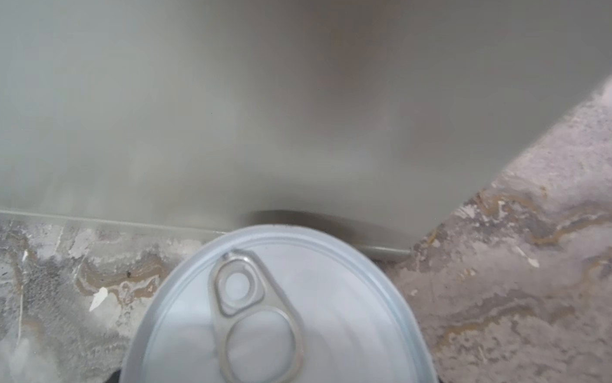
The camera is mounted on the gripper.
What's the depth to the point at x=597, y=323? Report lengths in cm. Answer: ~12.8 cm
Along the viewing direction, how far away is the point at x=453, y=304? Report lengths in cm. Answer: ~13.3 cm
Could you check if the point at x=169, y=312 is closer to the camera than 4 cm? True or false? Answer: False
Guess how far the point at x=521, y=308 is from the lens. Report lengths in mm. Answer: ~131 mm
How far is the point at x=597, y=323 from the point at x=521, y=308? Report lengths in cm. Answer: ~2.5 cm
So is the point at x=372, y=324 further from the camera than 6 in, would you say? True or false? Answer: False
